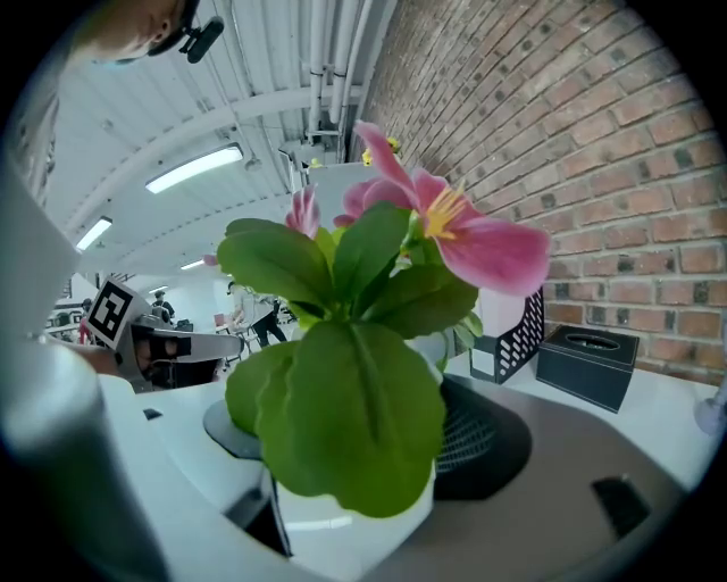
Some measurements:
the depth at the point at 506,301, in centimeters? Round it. About 31 cm from the camera.
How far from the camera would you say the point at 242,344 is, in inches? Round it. 7 in.
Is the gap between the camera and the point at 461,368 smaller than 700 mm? yes
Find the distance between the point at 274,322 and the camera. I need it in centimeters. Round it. Roughly 284 cm.
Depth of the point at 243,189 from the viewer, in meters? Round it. About 2.32 m.
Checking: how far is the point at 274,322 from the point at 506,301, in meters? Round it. Around 3.22 m, point to point.
